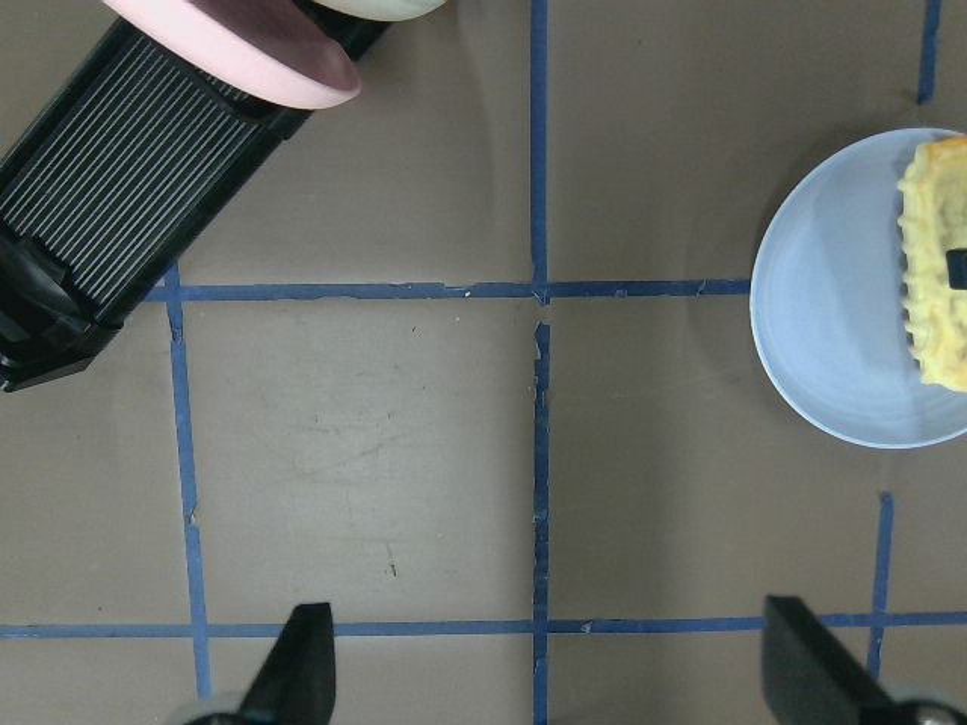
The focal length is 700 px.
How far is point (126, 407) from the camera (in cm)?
47.0
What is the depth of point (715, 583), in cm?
50.0
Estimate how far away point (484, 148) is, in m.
0.444
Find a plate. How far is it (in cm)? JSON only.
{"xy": [827, 298], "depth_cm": 46.1}
